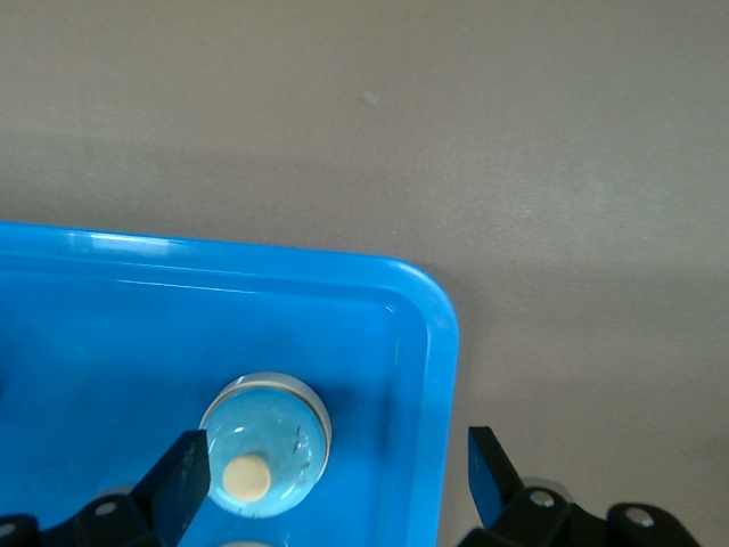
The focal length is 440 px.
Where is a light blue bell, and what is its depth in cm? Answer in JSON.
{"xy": [267, 443], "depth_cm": 18.6}
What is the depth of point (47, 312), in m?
0.21
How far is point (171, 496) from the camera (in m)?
0.12
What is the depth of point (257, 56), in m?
0.21
